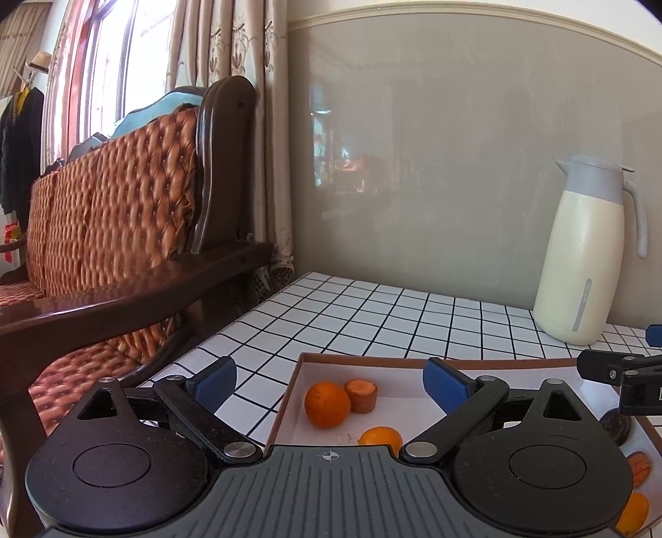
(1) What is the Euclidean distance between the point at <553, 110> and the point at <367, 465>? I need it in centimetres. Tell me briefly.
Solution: It comes to 60.5 centimetres.
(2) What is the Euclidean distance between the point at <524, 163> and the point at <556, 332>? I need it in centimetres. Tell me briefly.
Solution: It comes to 28.9 centimetres.
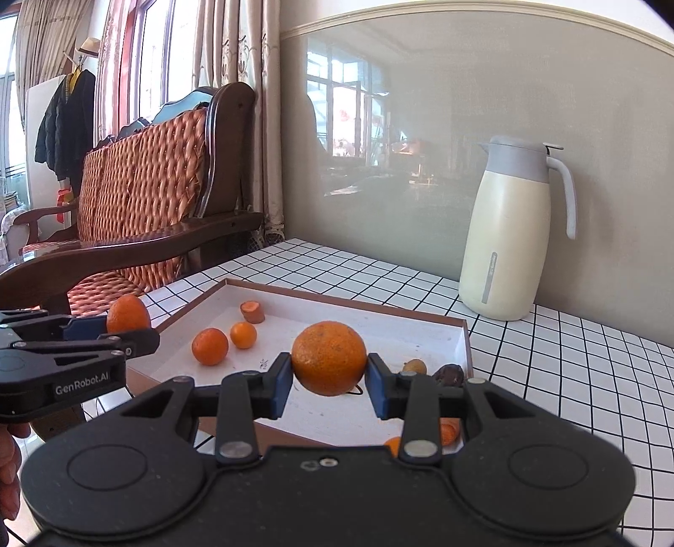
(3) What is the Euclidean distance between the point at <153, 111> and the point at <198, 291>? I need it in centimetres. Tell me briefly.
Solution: It comes to 154.5 centimetres.
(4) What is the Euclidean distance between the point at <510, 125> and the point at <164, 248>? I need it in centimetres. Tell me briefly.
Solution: It comes to 69.8 centimetres.
